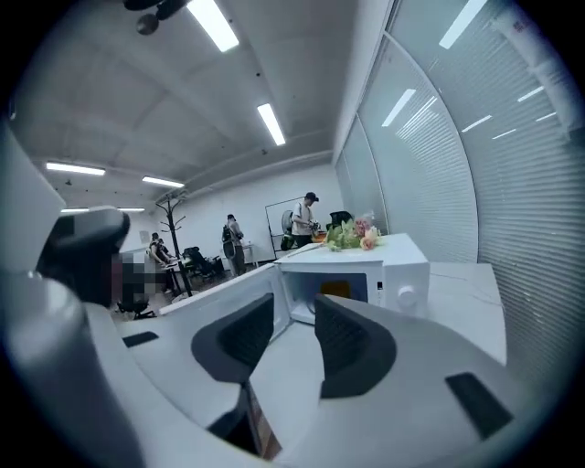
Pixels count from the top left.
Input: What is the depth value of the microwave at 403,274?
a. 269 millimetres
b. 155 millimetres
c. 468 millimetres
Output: a
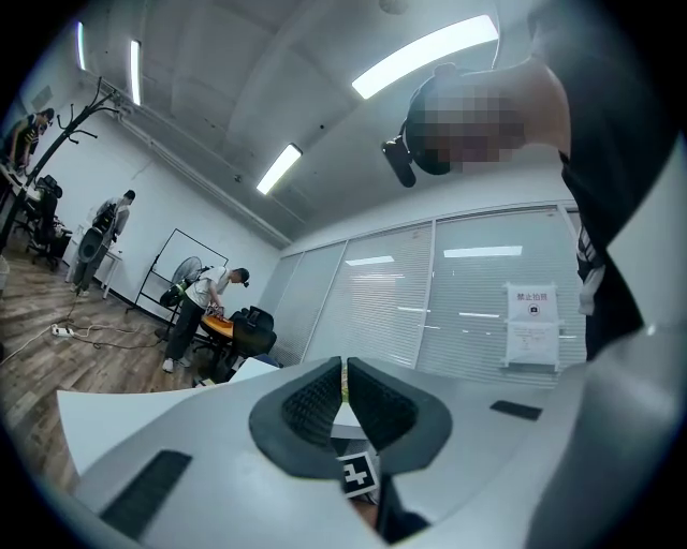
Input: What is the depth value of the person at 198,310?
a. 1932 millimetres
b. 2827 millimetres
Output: a
